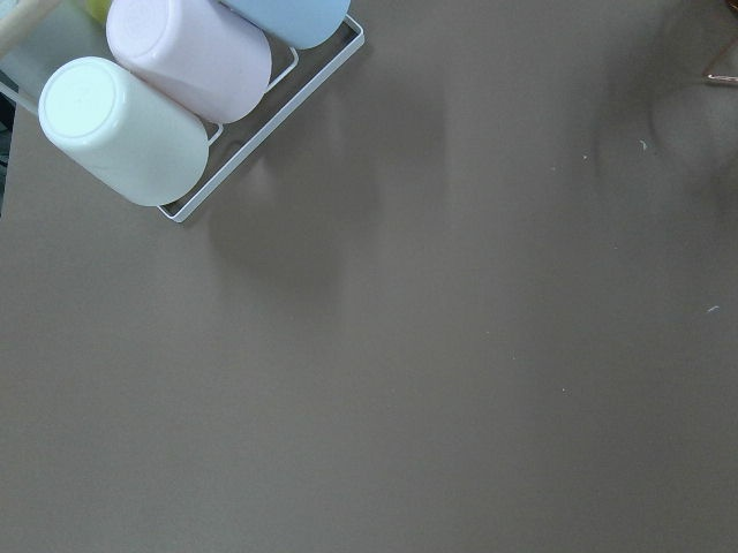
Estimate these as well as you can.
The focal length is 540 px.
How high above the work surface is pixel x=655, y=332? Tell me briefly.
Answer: Its height is 0.0 cm.
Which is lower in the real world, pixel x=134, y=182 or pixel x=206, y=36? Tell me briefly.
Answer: It's pixel x=134, y=182.
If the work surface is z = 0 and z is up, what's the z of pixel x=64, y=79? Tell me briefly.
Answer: It's 15.5 cm up.
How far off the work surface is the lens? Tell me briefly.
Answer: The camera is at 42.1 cm.
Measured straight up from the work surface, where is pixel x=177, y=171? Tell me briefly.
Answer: It's 9.9 cm up.
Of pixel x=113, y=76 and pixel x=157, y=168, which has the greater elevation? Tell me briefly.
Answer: Pixel x=113, y=76 is higher.
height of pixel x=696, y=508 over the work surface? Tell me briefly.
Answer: Its height is 0.0 cm.
